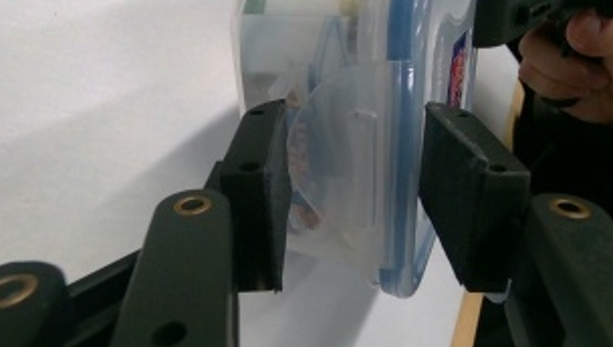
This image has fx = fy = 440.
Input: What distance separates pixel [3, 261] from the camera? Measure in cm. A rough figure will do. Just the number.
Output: 10
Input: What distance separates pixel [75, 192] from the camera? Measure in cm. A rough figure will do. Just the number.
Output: 12
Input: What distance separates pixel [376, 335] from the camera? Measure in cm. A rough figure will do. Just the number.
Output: 16
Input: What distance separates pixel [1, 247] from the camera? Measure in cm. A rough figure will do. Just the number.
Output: 10
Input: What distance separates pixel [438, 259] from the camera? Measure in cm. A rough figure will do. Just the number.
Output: 21
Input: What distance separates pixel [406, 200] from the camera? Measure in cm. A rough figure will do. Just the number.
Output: 11
